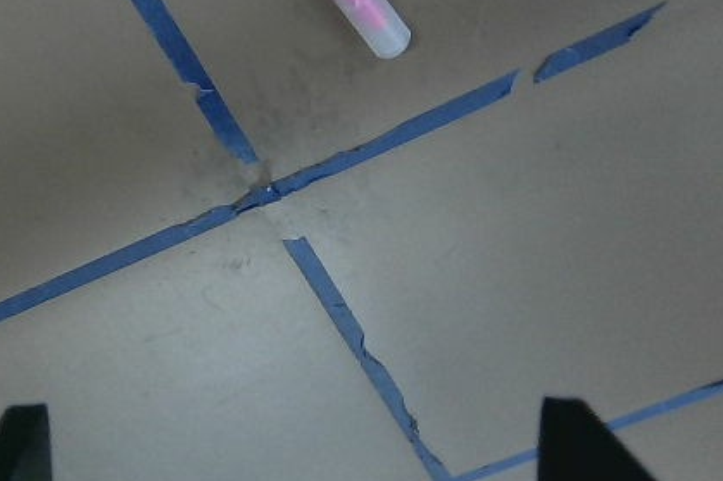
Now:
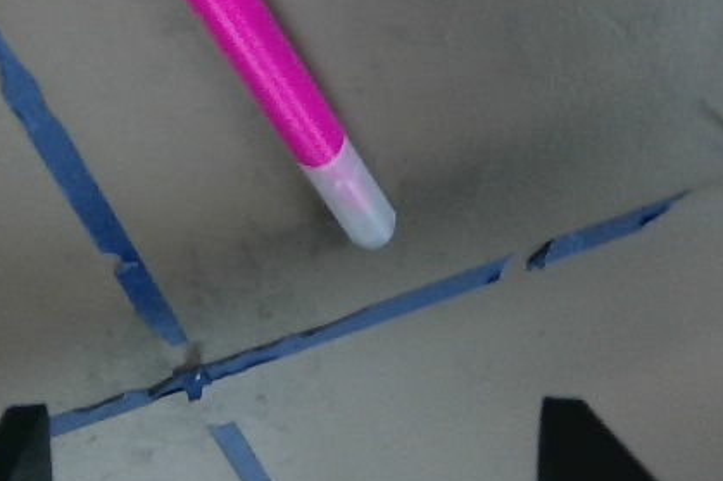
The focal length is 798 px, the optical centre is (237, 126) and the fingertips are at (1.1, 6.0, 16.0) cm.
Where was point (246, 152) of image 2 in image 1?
out of view
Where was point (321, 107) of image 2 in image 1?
out of view
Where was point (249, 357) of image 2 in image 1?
[309, 174]
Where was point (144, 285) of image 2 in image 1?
[219, 109]
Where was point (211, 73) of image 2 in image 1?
out of view
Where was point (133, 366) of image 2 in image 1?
[217, 183]
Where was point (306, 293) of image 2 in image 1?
[348, 112]
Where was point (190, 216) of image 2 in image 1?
[248, 46]
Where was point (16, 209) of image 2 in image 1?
[117, 47]
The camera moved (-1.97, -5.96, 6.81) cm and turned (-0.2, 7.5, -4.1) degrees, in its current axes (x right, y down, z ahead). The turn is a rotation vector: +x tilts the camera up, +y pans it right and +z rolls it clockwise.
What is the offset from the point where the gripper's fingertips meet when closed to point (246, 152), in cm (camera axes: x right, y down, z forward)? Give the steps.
Same point in image 1: out of view, so can't triangulate
Estimated depth ~ 22.7 cm
Right of the camera = (x - centre x) * depth / focal length = (246 - 237) * 22.7 / 798 = 0.3 cm
Down from the camera = (y - centre y) * depth / focal length = (152 - 126) * 22.7 / 798 = 0.7 cm
Offset = (right, down, depth) - fingertips = (0.3, 0.7, 22.7) - (1.1, 6.0, 16.0) = (-0.8, -5.3, 6.7) cm
Between the fingers? no
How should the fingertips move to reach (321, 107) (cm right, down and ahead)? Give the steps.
Same point in image 1: out of view, so can't triangulate
Estimated depth ~ 21.2 cm
Right of the camera = (x - centre x) * depth / focal length = (321 - 237) * 21.2 / 798 = 2.2 cm
Down from the camera = (y - centre y) * depth / focal length = (107 - 126) * 21.2 / 798 = -0.5 cm
Offset = (right, down, depth) - fingertips = (2.2, -0.5, 21.2) - (1.1, 6.0, 16.0) = (1.1, -6.5, 5.2) cm
Between the fingers? no
